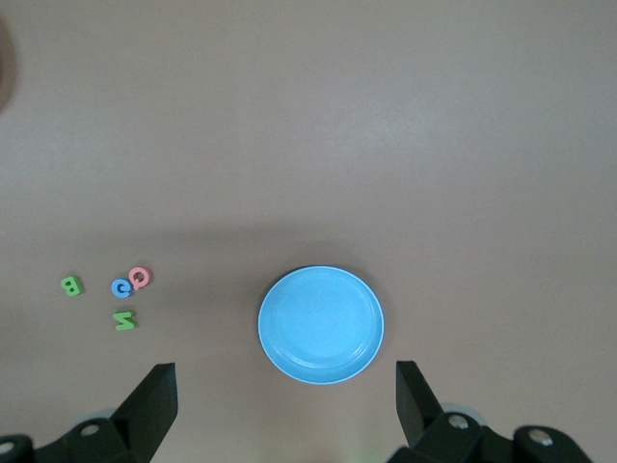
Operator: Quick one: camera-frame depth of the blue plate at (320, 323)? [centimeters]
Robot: Roughly 60.7 cm
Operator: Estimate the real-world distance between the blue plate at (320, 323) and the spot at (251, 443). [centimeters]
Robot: Roughly 25.7 cm
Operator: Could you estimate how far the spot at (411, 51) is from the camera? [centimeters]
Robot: Roughly 53.6 cm
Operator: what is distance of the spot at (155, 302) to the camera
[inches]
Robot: Roughly 24.1 in
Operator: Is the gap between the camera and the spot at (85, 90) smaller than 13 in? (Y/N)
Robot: N
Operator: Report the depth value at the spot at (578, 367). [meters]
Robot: Roughly 0.606 m
